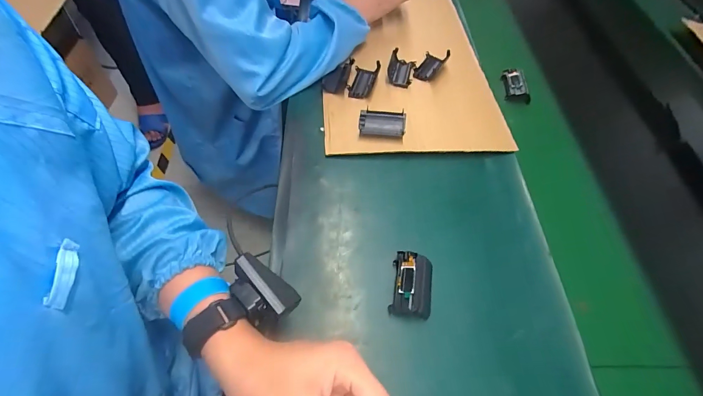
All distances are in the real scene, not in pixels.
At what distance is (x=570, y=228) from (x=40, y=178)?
2.571ft

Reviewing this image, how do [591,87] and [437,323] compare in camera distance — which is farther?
[591,87]

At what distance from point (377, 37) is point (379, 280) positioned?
0.49m

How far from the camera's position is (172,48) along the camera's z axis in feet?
2.05

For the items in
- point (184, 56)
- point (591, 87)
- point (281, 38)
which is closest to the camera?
point (281, 38)

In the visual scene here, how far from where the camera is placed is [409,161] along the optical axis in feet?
1.64

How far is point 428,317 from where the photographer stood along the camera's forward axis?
0.39m

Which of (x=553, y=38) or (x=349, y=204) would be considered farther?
(x=553, y=38)

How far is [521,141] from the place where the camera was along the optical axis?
2.059 feet

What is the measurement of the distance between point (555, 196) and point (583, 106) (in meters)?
0.36

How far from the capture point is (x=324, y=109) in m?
0.55

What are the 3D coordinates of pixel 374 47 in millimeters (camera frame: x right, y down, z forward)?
(43, -285, 638)

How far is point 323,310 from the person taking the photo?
38.0cm

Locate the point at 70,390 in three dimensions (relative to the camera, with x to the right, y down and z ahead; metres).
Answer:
(-0.177, 0.121, 0.212)

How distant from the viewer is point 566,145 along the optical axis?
2.006 feet

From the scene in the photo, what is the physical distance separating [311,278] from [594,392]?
0.32m

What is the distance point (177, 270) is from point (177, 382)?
20.2 centimetres

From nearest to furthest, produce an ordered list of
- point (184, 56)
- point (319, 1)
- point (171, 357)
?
1. point (171, 357)
2. point (319, 1)
3. point (184, 56)

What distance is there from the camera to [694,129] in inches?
35.12

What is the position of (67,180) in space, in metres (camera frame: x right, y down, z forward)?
(-0.183, -0.011, 0.217)

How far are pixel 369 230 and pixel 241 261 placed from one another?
17.7cm

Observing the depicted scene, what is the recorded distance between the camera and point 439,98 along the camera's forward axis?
1.879 feet

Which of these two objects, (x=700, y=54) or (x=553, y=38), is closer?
(x=700, y=54)
